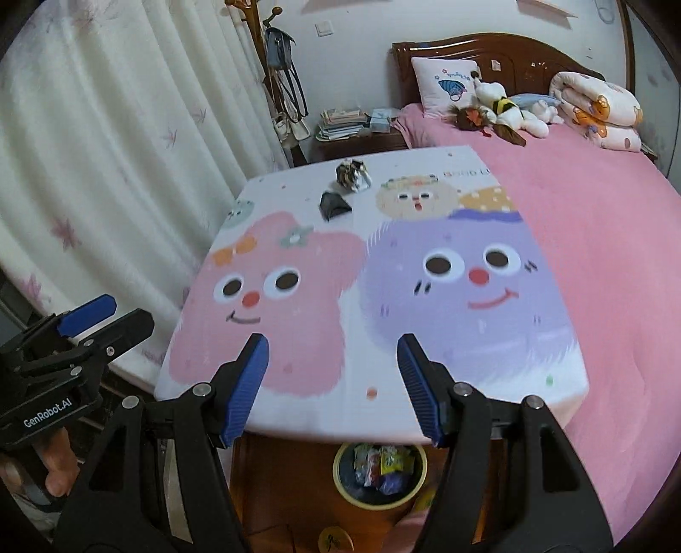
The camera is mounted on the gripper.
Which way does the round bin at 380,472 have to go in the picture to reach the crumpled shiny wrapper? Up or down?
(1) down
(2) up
(2) up
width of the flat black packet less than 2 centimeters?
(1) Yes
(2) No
(2) No
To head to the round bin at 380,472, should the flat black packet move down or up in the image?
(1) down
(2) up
(1) down
